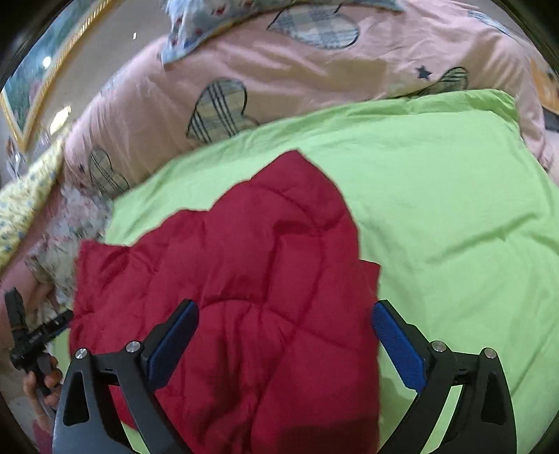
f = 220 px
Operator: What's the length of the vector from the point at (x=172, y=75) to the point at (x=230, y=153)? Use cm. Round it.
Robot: Roughly 26 cm.
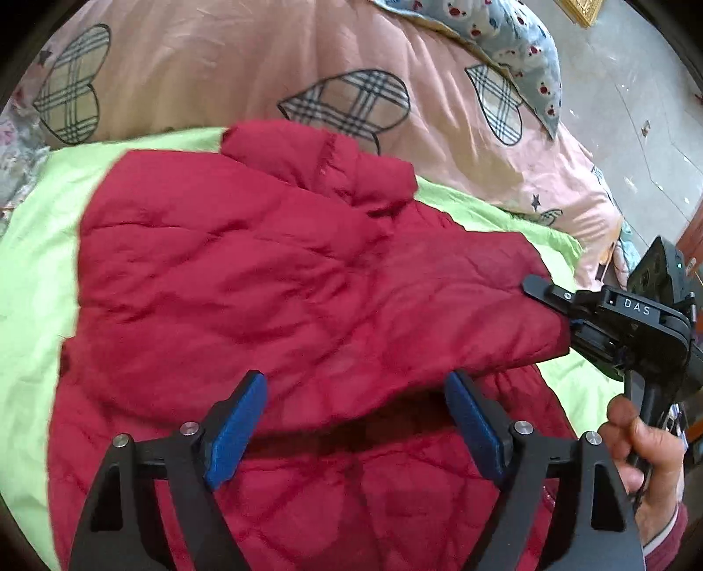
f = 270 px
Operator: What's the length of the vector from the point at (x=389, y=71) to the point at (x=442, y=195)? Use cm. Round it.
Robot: Roughly 19 cm.
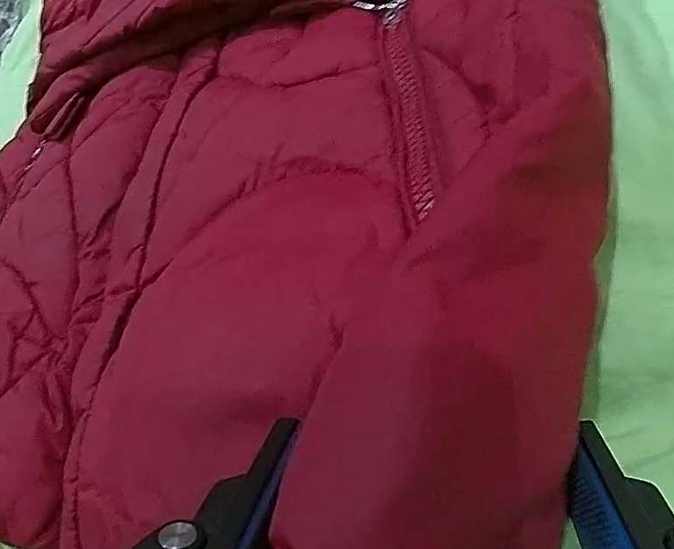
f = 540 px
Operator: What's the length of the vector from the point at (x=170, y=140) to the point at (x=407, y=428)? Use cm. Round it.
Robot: Roughly 23 cm.
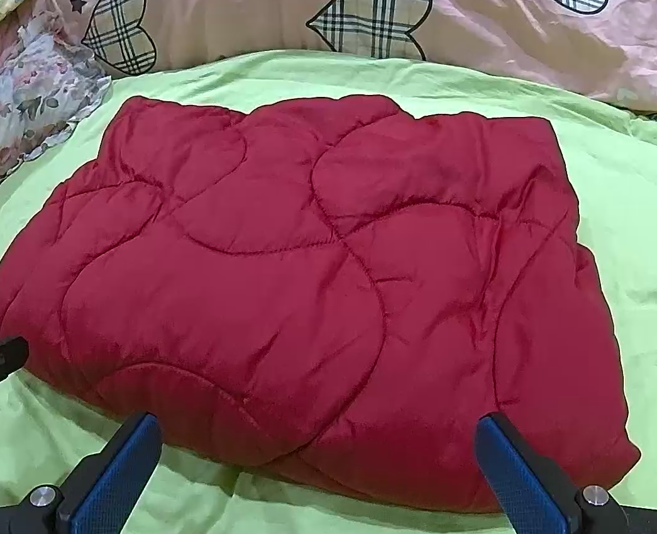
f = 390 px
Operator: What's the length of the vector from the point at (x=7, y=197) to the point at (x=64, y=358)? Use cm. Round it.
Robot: Roughly 50 cm.
